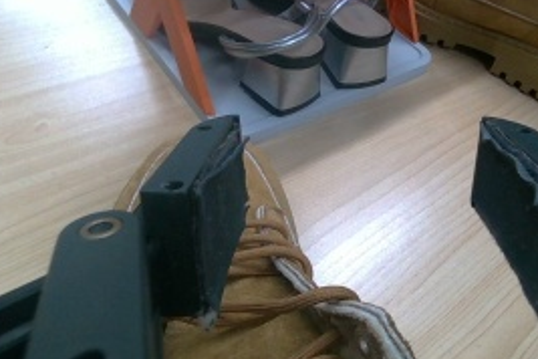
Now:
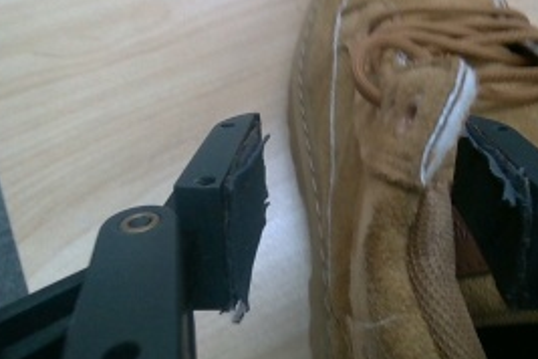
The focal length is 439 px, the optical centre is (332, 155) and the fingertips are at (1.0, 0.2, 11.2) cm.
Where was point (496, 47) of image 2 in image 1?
[253, 260]
